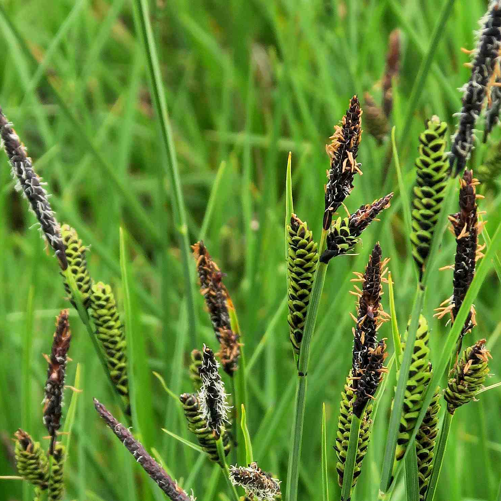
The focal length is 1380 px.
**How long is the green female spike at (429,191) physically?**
2.0 cm.

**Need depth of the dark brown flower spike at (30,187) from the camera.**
21.0 cm.

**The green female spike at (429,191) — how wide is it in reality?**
0.4 cm.

